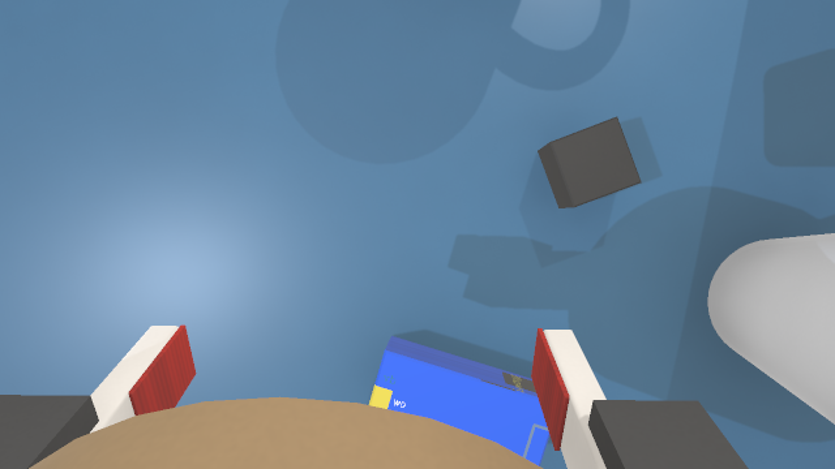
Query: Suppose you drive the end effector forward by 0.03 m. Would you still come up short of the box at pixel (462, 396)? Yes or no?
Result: Yes.
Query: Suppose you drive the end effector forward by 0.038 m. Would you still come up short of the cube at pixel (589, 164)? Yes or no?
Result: Yes.
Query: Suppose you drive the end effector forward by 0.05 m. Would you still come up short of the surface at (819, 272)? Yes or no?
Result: No.
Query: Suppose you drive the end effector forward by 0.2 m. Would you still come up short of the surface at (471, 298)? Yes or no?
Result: No.
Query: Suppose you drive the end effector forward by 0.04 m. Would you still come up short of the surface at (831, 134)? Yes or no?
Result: Yes.
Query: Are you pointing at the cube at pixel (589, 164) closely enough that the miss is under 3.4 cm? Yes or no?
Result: No.
